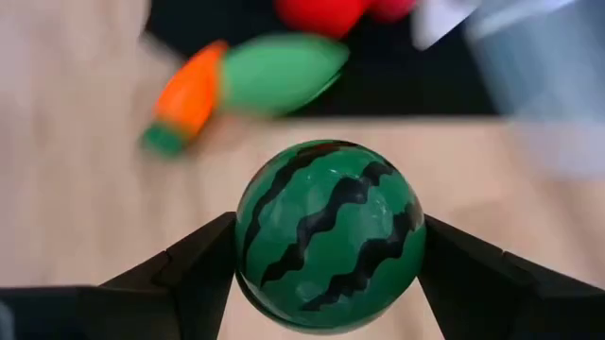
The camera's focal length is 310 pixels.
The camera sees the dark-green striped ball at pixel [329, 234] at a depth of 7.8cm.
Going straight from point [116, 326] to the dark-green striped ball at pixel [329, 234] covers 4.9cm.
The difference in camera distance, point [372, 164] minus point [116, 326], is 4.5cm.
Point [331, 21] is more remote from the camera than point [435, 287] by 12.5cm.
In this image, the depth of point [399, 49] is roughly 23.8cm.
